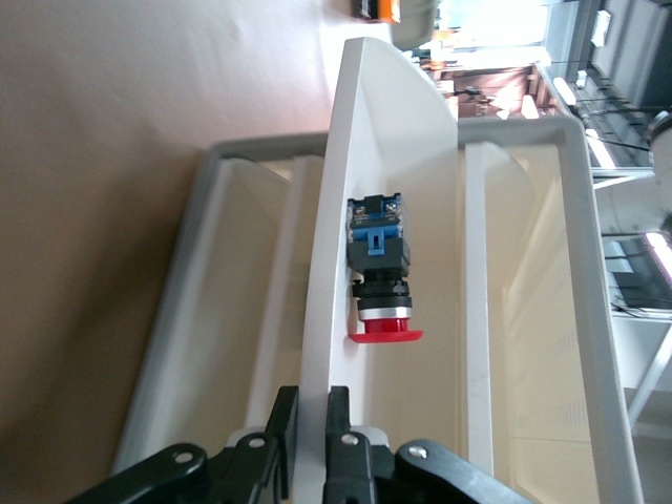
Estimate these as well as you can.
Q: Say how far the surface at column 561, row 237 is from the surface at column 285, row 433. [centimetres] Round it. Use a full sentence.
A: As the crow flies, the surface at column 561, row 237 to the surface at column 285, row 433 is 25 centimetres.
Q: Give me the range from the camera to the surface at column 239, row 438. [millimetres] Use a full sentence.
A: Relative to the camera, the surface at column 239, row 438 sits at a depth of 121 millimetres.
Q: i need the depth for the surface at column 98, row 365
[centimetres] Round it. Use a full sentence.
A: The surface at column 98, row 365 appears at a camera distance of 24 centimetres.
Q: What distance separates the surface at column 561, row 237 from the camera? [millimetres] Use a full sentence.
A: Seen from the camera, the surface at column 561, row 237 lies at a depth of 294 millimetres.
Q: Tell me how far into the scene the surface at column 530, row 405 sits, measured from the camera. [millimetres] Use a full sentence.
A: Along the camera's viewing axis, the surface at column 530, row 405 is 386 millimetres out.
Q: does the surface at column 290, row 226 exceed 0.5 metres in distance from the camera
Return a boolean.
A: False
